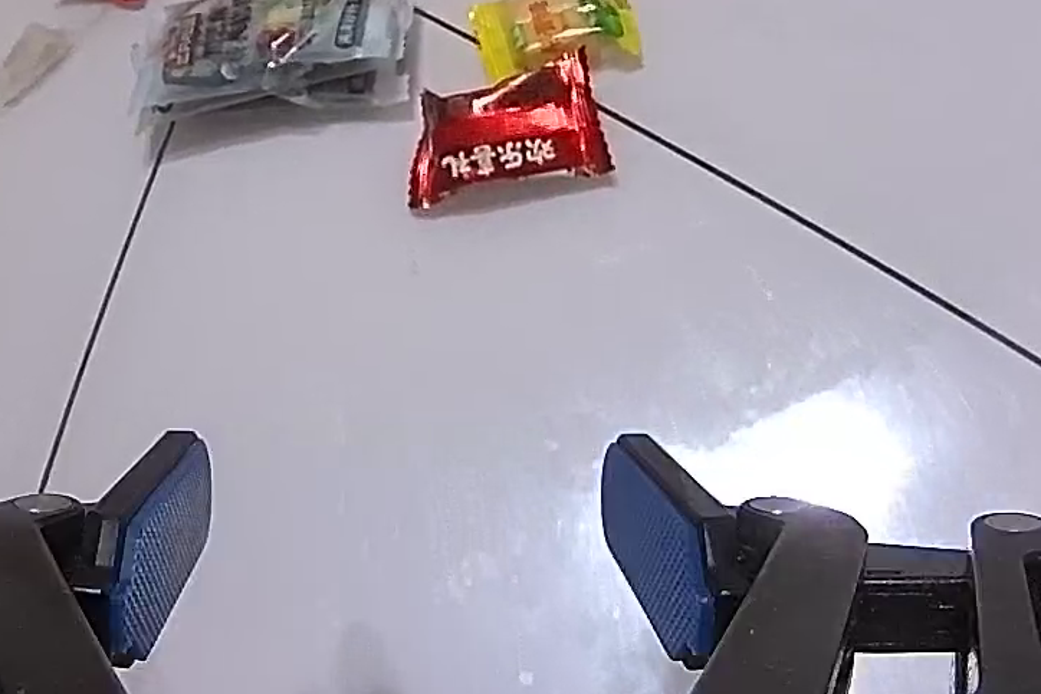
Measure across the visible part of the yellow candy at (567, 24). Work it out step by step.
True size: about 4.6 cm
Edge pixels: (476, 37), (635, 15)
Size in pixels = sqrt((635 - 476)^2 + (37 - 15)^2) = 161 px
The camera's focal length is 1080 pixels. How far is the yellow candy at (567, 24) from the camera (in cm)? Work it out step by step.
Distance = focal length * true size / size in pixels = 1080 * 4.6 / 161 = 30.9 cm
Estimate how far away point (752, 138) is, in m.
0.274
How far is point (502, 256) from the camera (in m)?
0.280
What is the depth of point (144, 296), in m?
0.307
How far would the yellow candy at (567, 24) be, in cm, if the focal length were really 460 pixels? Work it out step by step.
Distance = focal length * true size / size in pixels = 460 * 4.6 / 161 = 13.1 cm
